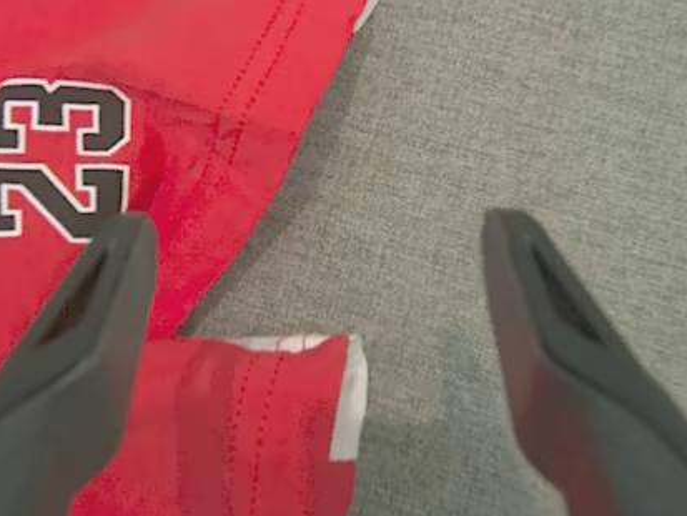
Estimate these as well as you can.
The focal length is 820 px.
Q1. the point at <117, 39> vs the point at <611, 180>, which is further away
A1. the point at <611, 180>

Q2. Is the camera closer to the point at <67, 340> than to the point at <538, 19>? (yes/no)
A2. yes

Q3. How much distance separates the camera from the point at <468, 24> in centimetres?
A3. ~20.8 cm

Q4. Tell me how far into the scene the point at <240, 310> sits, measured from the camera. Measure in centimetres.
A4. ~19.7 cm

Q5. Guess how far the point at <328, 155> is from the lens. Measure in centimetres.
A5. ~20.2 cm

